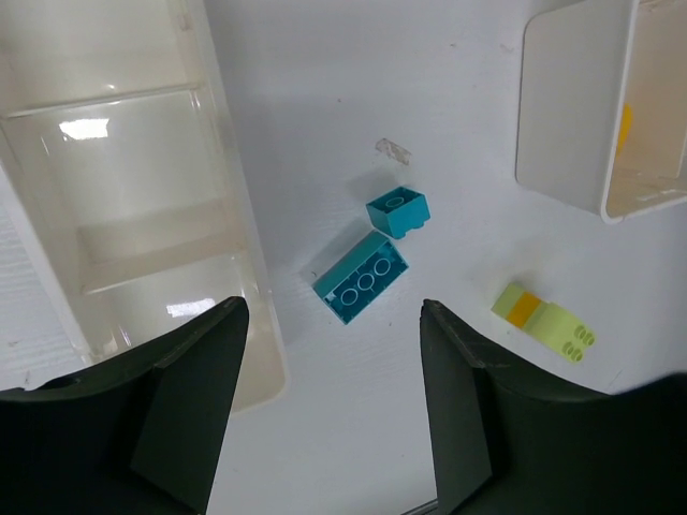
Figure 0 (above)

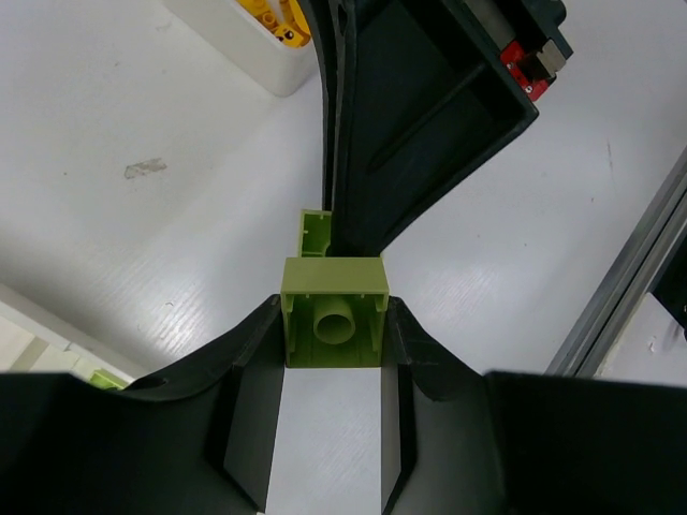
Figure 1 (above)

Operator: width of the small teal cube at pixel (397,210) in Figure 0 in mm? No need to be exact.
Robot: 41 mm
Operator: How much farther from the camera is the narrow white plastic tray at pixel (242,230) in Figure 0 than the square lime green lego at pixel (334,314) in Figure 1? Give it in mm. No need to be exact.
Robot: 93 mm
